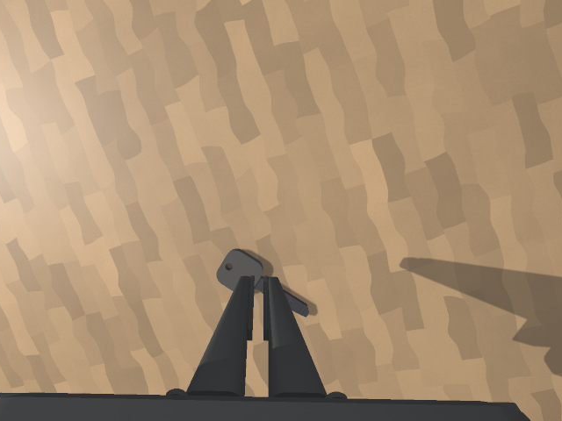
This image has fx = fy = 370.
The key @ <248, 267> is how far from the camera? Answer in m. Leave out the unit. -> 0.188
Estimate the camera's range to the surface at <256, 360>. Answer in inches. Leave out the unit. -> 7.9
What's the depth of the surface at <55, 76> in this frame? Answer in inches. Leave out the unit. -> 7.2
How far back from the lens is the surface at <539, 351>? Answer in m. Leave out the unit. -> 0.186
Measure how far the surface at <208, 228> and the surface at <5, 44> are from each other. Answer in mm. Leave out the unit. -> 141
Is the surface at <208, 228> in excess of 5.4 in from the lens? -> yes
